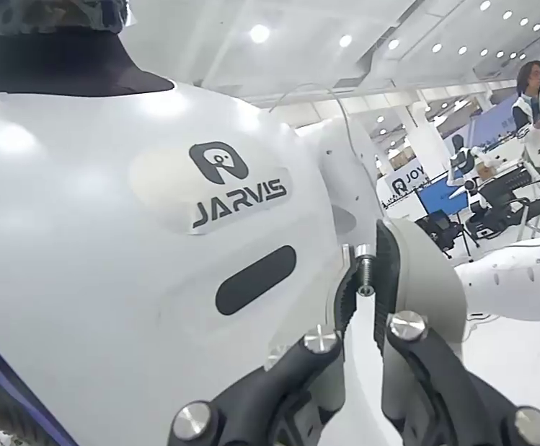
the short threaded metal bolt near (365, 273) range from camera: 11.7 centimeters.
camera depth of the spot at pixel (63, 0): 26.5 centimeters.
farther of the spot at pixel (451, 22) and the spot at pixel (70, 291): The spot at pixel (451, 22).
